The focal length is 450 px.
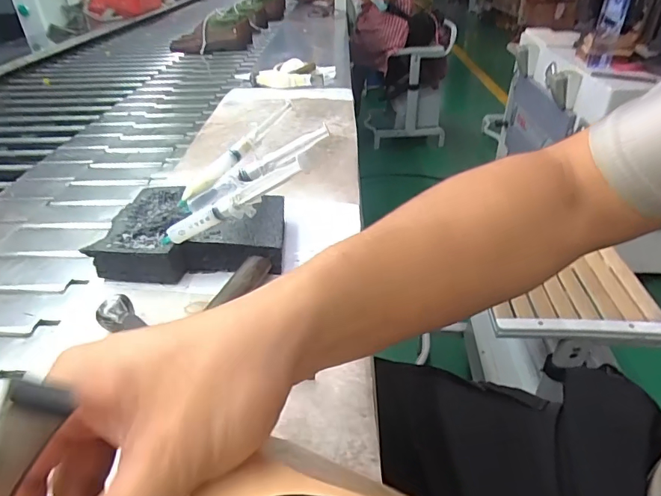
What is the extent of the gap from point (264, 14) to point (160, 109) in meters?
1.29

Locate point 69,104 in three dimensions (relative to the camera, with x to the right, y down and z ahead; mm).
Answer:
(-626, -344, 1069)

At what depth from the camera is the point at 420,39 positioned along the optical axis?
251.4 centimetres

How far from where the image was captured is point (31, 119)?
1006 mm

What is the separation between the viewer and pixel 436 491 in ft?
1.51

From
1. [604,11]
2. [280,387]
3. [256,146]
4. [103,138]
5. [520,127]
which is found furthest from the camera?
[520,127]

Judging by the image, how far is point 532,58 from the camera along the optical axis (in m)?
1.64

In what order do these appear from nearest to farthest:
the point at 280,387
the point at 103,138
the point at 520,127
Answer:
1. the point at 280,387
2. the point at 103,138
3. the point at 520,127

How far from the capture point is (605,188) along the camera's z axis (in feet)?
0.94

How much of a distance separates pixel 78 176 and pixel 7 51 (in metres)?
1.61

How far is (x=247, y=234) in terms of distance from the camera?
0.41 meters

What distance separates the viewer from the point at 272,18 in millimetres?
2118

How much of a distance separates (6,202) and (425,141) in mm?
2208

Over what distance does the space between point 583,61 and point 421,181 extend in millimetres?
951

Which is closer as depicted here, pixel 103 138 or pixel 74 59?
pixel 103 138

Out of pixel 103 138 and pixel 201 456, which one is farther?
pixel 103 138

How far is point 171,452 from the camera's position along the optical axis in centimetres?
15.9

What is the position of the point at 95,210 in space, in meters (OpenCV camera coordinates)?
(-0.333, -0.053, 0.630)

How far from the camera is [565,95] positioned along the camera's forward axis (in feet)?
4.40

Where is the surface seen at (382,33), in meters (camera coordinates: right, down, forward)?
(0.266, -1.099, 2.275)

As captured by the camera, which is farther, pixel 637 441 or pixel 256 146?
pixel 256 146

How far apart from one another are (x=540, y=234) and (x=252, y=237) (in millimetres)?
239

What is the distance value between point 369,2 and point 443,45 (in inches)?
17.09
